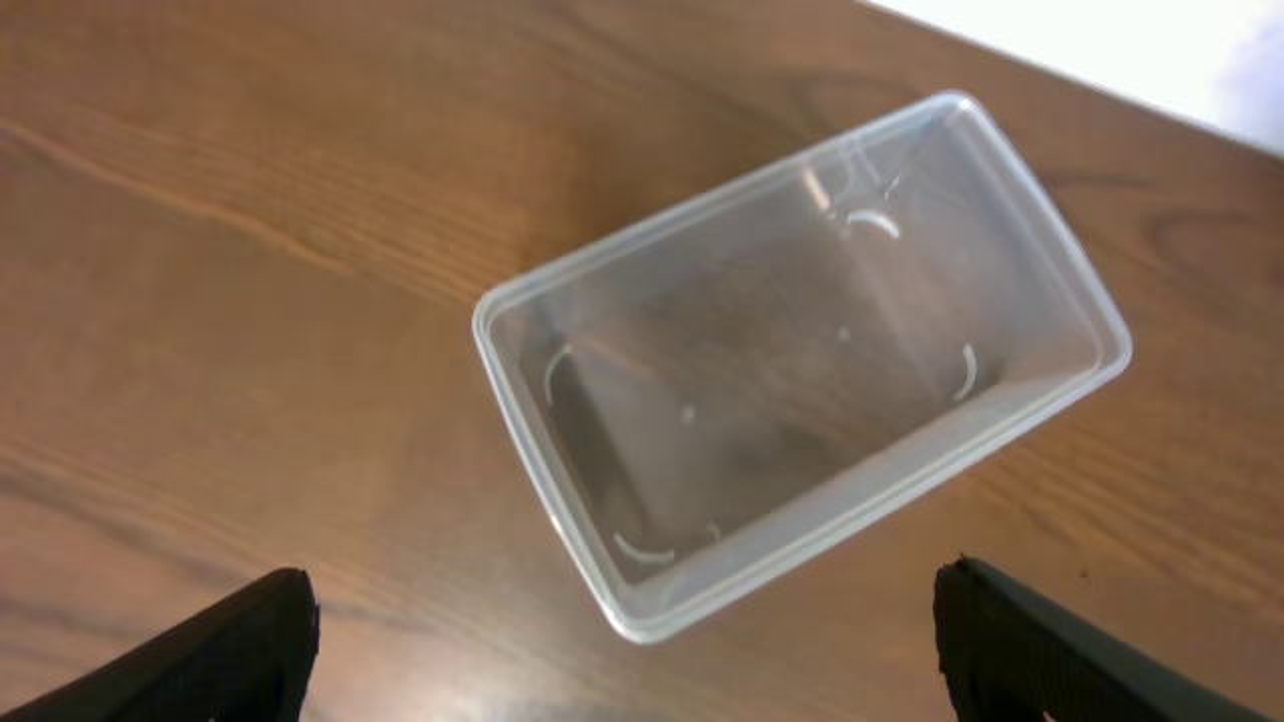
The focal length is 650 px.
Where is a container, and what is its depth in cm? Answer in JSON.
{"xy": [777, 357], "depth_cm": 43.4}
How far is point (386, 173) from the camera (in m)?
0.440
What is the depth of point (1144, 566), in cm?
42.4
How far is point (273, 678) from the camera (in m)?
0.084
